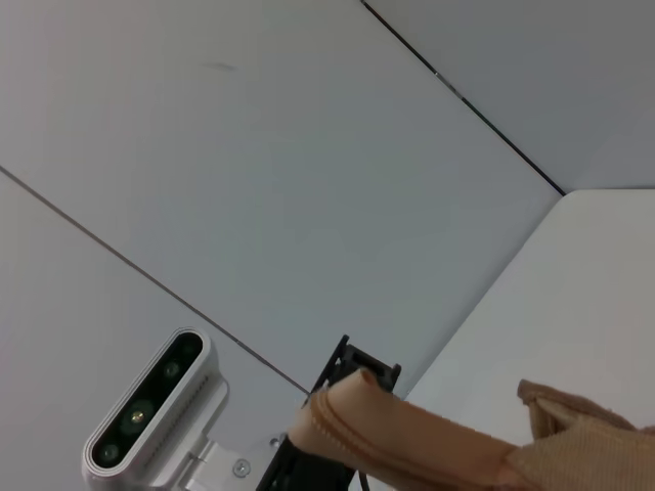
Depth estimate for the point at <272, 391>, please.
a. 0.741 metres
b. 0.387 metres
a
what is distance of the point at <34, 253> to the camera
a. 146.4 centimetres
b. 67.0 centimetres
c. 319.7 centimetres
b
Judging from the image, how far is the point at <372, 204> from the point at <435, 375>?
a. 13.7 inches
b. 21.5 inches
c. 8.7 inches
c
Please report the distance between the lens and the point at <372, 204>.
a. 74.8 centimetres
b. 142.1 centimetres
a
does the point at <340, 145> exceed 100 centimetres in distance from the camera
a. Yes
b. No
b
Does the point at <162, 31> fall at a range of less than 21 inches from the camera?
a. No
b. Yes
a
